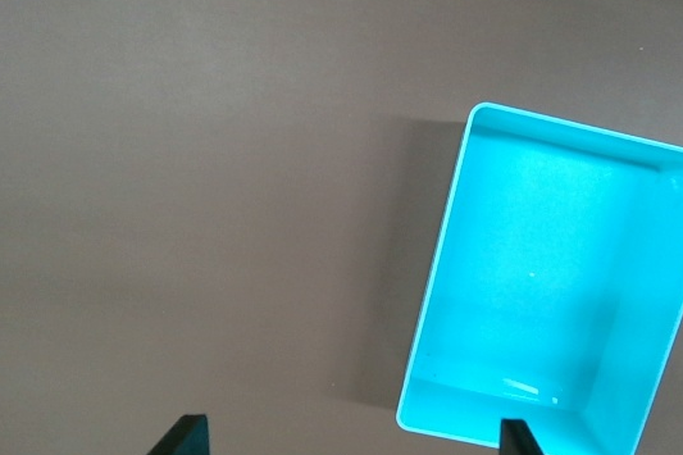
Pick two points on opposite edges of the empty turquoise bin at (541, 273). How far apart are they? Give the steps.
Physical size ≈ 25.1 cm
Edge pixels: (433, 261), (679, 322)
Size in pixels = √((679 - 433)² + (322 - 261)²) = 253 px
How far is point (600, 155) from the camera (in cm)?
53.4
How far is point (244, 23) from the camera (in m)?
0.522
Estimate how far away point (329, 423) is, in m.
0.602
